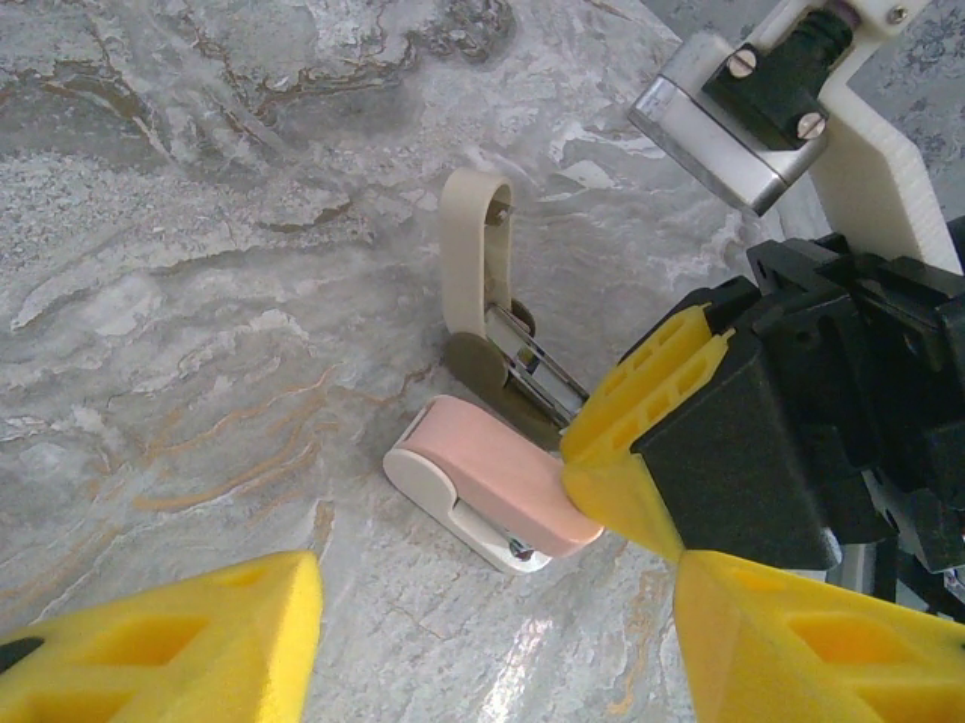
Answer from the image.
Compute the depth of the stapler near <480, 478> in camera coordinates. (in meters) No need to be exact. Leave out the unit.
0.17
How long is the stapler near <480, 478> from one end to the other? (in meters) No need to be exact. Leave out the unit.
0.06
